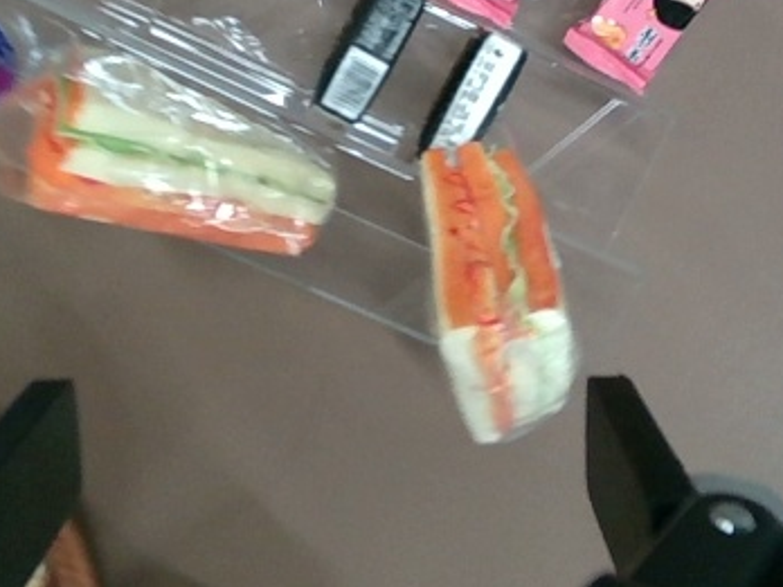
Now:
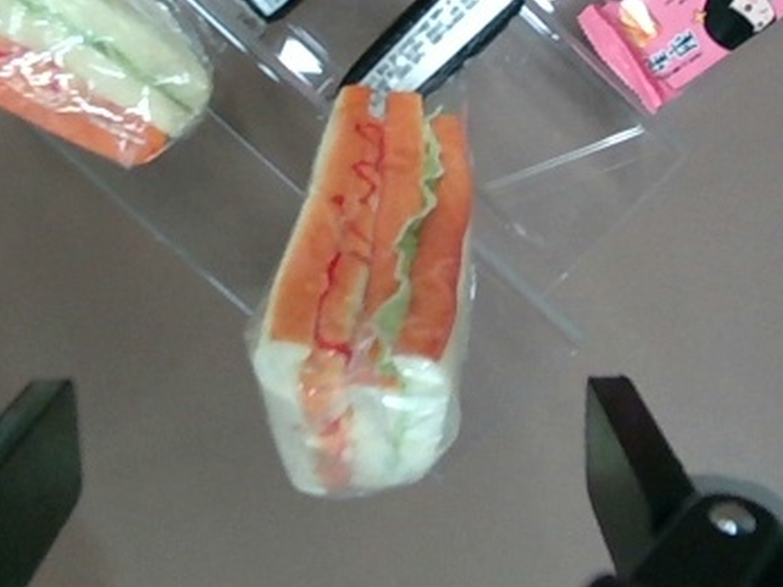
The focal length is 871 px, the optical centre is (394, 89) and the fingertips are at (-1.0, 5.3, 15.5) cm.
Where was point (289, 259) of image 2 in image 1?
[440, 277]
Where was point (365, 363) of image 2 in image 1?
[512, 325]
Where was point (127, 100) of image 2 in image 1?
[287, 210]
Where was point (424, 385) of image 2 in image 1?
[553, 327]
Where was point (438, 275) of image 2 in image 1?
[537, 258]
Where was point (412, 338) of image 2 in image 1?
[537, 301]
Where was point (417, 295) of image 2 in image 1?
[529, 275]
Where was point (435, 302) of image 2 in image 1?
[541, 275]
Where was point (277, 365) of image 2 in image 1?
[456, 345]
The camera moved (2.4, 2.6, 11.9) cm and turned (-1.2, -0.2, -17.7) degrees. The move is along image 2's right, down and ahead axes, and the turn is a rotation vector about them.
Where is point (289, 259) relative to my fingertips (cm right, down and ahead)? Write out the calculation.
Match in image 1: (440, 277)
Lens distortion: small
Corrected for the turn = (440, 277) rotated by (1.2, 0.2, 17.7) degrees = (386, 264)
Shift in x = 386 - 289 = 97 px
Pixels from centre = 386 - 394 = -8 px
Depth = (focal length * move right - pixels from centre * move ahead) / shift = (871 * 2.4 - (-8) * 11.9) / 97 = (2090.4 - (-95.2)) / 97 = 2185.6 / 97 = 22.5 cm
Right of the camera = (x - centre x) * depth / focal length = (289 - 394) * 22.5 / 871 = -2.7 cm
Down from the camera = (y - centre y) * depth / focal length = (259 - 89) * 22.5 / 871 = 4.4 cm
From the fingertips = (right, down, depth) - fingertips = (-2.7, 4.4, 22.5) - (-1.0, 5.3, 15.5) = (-1.7, -0.9, 7.0) cm
Between the fingers? no
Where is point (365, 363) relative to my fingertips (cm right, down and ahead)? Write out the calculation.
Match in image 1: (512, 325)
Lens distortion: small
Corrected for the turn = (512, 325) rotated by (1.2, 0.2, 17.7) degrees = (440, 331)
Shift in x = 440 - 365 = 75 px
Pixels from centre = 440 - 394 = 46 px
Depth = (focal length * move right - pixels from centre * move ahead) / shift = (871 * 2.4 - 46 * 11.9) / 75 = (2090.4 - 547.4) / 75 = 1543 / 75 = 20.6 cm
Right of the camera = (x - centre x) * depth / focal length = (365 - 394) * 20.6 / 871 = -0.7 cm
Down from the camera = (y - centre y) * depth / focal length = (363 - 89) * 20.6 / 871 = 6.5 cm
From the fingertips = (right, down, depth) - fingertips = (-0.7, 6.5, 20.6) - (-1.0, 5.3, 15.5) = (0.3, 1.2, 5.1) cm
Between the fingers? no
